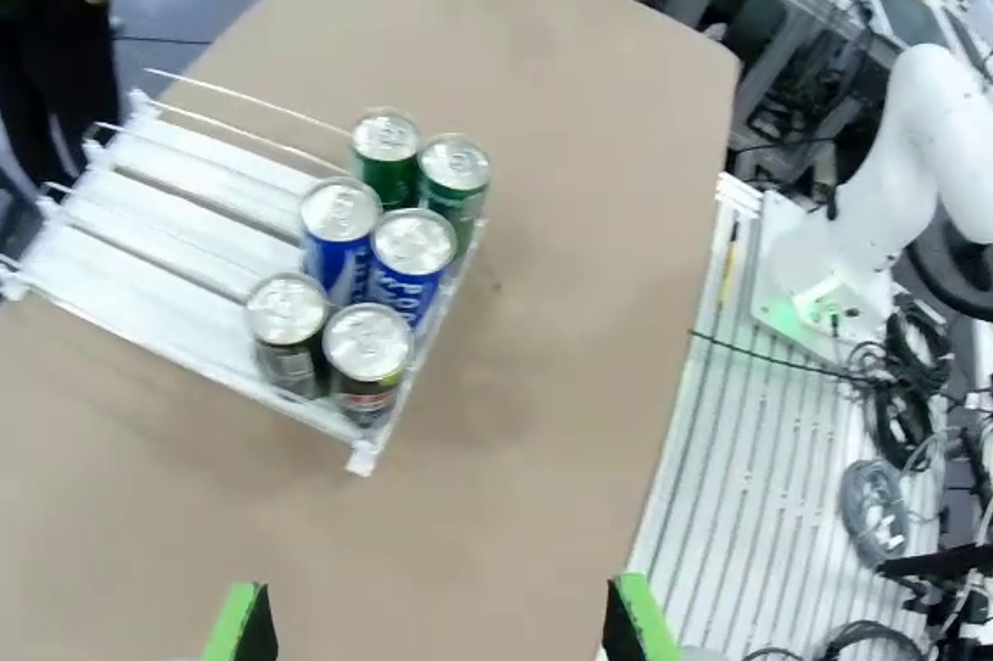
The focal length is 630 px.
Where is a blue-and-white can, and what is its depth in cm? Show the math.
Pixel: (340, 210)
Opposite edges: (304, 234), (371, 247)
Size in the image = √((371 - 304)² + (247 - 234)²) = 68 px
Real size ≈ 4.4 cm
Depth = focal length · real size / size in the image = 630 · 4.4 / 68 = 40.8 cm
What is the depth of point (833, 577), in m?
0.652
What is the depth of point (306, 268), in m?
0.437
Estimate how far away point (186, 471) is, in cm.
46.1
